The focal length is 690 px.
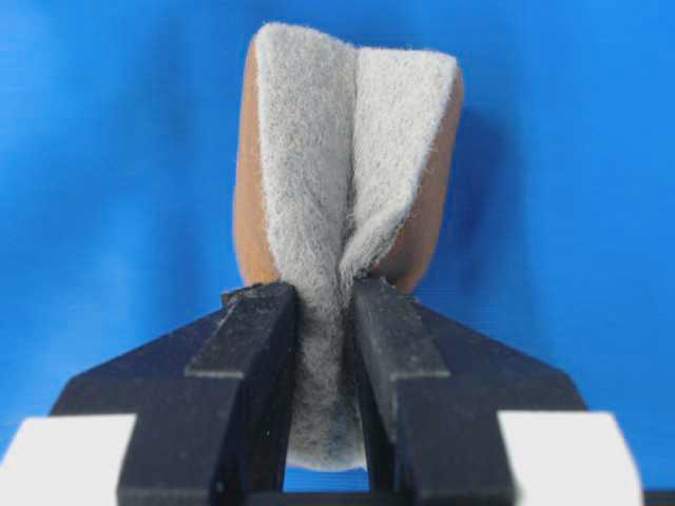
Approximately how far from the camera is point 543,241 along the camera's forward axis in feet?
0.616

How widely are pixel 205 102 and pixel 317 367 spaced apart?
0.303ft

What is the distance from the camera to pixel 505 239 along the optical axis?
0.619 feet

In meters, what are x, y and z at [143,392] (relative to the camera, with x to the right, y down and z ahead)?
(-0.022, 0.015, 0.081)

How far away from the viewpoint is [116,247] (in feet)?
0.649

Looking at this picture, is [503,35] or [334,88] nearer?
[334,88]

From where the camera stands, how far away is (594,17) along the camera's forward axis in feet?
0.641

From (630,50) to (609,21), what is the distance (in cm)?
1.0

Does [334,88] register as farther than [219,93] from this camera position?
No

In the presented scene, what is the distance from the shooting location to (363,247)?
0.154m

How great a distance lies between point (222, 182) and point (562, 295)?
0.329ft

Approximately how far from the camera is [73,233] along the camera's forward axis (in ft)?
0.655

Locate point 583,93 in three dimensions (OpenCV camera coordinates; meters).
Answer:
(0.070, -0.048, 0.193)

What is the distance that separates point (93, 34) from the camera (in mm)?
209

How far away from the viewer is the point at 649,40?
19.3cm

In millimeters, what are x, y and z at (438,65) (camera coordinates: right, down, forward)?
(24, -46, 159)

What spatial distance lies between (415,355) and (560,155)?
119 mm

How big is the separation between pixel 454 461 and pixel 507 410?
0.44 inches

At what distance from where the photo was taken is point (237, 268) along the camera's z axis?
0.194 metres

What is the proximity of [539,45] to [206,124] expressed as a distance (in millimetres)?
99
